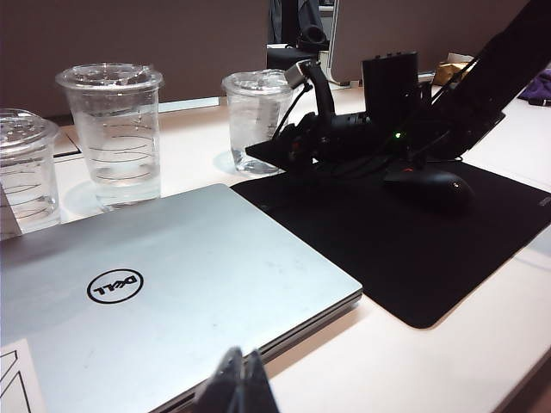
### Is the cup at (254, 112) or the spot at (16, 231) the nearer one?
the spot at (16, 231)

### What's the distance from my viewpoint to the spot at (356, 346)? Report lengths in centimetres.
29.2 centimetres

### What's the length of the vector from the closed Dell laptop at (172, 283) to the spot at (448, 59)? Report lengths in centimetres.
116.3 centimetres

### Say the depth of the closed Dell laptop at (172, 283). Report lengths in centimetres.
31.2 centimetres

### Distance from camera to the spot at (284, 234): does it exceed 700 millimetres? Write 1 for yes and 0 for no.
0

